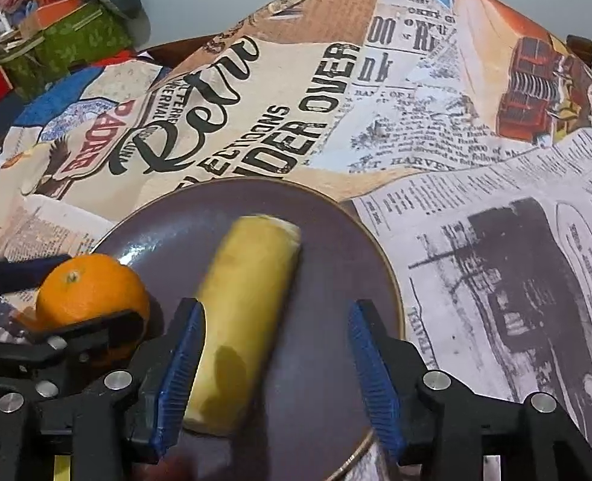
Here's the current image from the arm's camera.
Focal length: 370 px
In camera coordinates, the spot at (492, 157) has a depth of 10 in.
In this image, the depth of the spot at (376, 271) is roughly 7 in.
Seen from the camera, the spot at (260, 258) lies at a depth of 7 in.
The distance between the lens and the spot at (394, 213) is 8 in.
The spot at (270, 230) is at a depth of 7 in.
